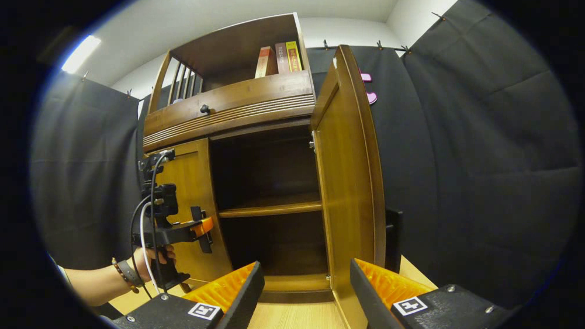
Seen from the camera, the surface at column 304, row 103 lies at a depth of 43.6 centimetres.
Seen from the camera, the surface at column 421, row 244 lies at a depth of 79.1 centimetres.
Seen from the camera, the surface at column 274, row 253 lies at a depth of 73.6 centimetres.
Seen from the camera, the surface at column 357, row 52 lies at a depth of 101.1 centimetres.
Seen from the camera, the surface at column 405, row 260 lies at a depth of 57.0 centimetres.
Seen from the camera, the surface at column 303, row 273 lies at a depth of 53.5 centimetres.
